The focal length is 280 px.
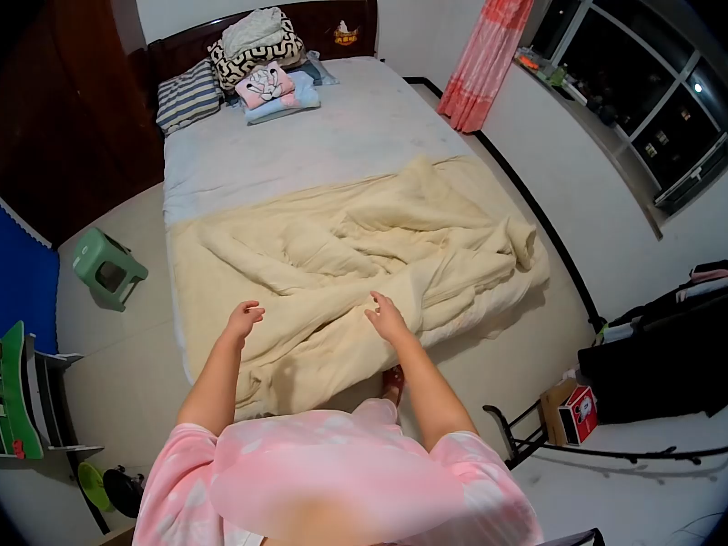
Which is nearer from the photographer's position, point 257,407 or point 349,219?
point 257,407

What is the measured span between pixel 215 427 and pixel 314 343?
0.60 metres

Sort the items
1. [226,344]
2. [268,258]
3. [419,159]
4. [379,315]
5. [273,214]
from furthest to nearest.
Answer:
[419,159] > [273,214] > [268,258] > [379,315] > [226,344]

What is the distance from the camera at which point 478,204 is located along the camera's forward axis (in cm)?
131.0

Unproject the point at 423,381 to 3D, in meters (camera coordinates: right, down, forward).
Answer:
(0.109, 0.198, 0.479)

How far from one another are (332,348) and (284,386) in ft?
0.73

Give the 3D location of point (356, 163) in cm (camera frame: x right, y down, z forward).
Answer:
(-3.7, -57.1, 138.7)

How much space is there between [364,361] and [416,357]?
45.6 centimetres

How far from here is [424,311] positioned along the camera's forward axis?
40.81 inches

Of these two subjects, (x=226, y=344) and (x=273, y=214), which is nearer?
(x=226, y=344)

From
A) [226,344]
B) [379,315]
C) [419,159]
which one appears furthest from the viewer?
[419,159]

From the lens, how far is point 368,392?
1.50 metres

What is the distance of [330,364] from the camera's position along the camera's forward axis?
36.34 inches

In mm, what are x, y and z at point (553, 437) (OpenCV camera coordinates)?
(1064, 912, 1090)

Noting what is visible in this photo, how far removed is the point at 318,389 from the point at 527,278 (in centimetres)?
109.6

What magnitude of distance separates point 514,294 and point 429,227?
53.8 cm

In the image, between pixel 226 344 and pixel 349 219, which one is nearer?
pixel 226 344

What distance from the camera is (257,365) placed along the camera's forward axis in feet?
2.94

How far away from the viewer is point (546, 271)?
1.29 m

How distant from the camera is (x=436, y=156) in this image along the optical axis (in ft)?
4.83

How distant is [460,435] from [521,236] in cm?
98.5

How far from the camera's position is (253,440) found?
0.963ft

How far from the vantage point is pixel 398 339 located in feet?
1.85
